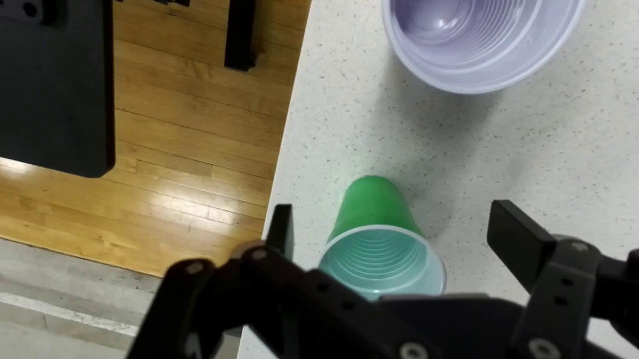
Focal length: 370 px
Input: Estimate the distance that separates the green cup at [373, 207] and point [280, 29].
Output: About 93.2 centimetres.
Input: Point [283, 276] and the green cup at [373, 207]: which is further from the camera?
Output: The green cup at [373, 207].
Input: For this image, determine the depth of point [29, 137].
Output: About 36.4 centimetres.
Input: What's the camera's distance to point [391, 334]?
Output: About 7.4 centimetres.
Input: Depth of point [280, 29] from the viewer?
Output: About 106.1 centimetres.
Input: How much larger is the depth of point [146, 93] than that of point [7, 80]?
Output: About 82.5 centimetres.
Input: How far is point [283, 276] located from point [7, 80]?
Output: About 39.0 centimetres.
